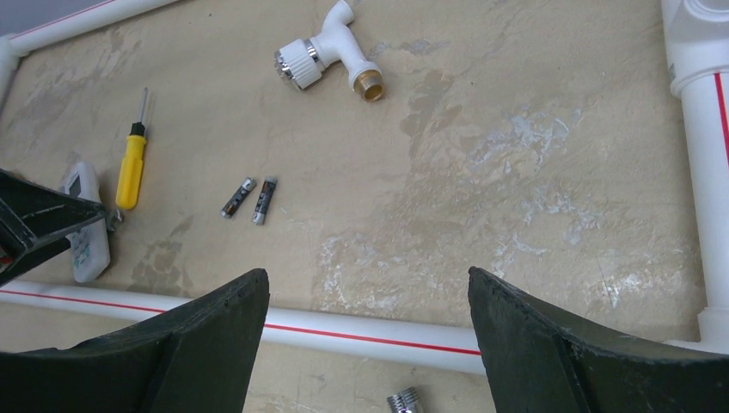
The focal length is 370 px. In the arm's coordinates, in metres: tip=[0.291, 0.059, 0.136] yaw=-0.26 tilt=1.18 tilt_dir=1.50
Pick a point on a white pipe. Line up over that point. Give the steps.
White pipe: at (411, 343)
Where the gripper would land: (440, 301)
Error right in the image ≈ -0.013 m
Error up in the image ≈ -0.026 m
Image right, in the arm's axes = (cos(yaw), sin(yaw)) = (cos(-0.26), sin(-0.26)) = (0.966, -0.257)
Image up, in the arm's axes = (-sin(yaw), cos(yaw)) = (0.257, 0.966)
Move = error right · image right + error up · image up = -0.013 · (0.966, -0.257) + (-0.026) · (0.257, 0.966) = (-0.019, -0.022) m
Goal = tip + move = (0.291, 0.059) + (-0.019, -0.022) = (0.272, 0.037) m
Distance to move = √((-0.019)² + (-0.022)²) = 0.029 m
Already lined up (within 0.02 m)? 0.029 ≥ 0.02, so no
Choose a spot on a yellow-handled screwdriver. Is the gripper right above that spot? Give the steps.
Yellow-handled screwdriver: at (130, 174)
Where the gripper would land: (440, 301)
Error right in the image ≈ -0.322 m
Error up in the image ≈ 0.143 m
Image right, in the arm's axes = (cos(yaw), sin(yaw)) = (cos(-0.26), sin(-0.26)) = (0.966, -0.257)
Image up, in the arm's axes = (-sin(yaw), cos(yaw)) = (0.257, 0.966)
Move = error right · image right + error up · image up = -0.322 · (0.966, -0.257) + 0.143 · (0.257, 0.966) = (-0.274, 0.221) m
Goal = tip + move = (0.291, 0.059) + (-0.274, 0.221) = (0.017, 0.280) m
Distance to move = √((-0.274)² + 0.221²) = 0.352 m
Lined up (within 0.02 m)? 0.352 ≥ 0.02, so no
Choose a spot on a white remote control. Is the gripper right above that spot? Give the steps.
White remote control: at (89, 241)
Where the gripper would land: (440, 301)
Error right in the image ≈ -0.347 m
Error up in the image ≈ 0.070 m
Image right, in the arm's axes = (cos(yaw), sin(yaw)) = (cos(-0.26), sin(-0.26)) = (0.966, -0.257)
Image up, in the arm's axes = (-sin(yaw), cos(yaw)) = (0.257, 0.966)
Move = error right · image right + error up · image up = -0.347 · (0.966, -0.257) + 0.070 · (0.257, 0.966) = (-0.317, 0.157) m
Goal = tip + move = (0.291, 0.059) + (-0.317, 0.157) = (-0.026, 0.216) m
Distance to move = √((-0.317)² + 0.157²) = 0.354 m
Lined up (within 0.02 m)? 0.354 ≥ 0.02, so no
